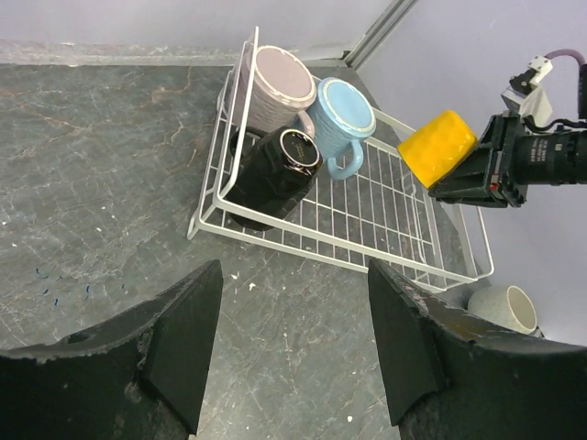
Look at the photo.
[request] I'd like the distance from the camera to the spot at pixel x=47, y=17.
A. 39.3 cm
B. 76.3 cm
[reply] A.
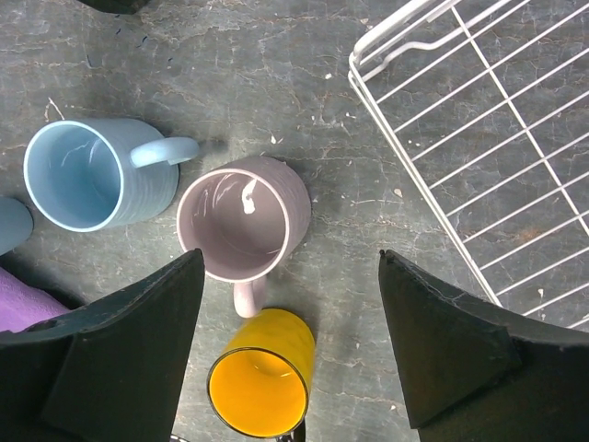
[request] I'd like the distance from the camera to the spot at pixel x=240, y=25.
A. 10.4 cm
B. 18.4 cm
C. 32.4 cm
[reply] C.
